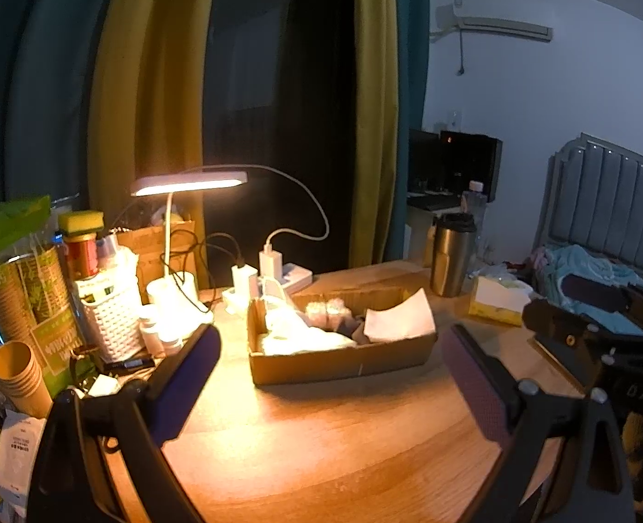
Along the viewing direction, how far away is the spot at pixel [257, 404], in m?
0.323 m
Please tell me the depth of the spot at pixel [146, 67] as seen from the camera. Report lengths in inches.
16.1 in
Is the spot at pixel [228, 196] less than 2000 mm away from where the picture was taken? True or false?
true
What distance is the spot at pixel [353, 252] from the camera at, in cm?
115.6 cm
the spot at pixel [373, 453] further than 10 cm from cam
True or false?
true
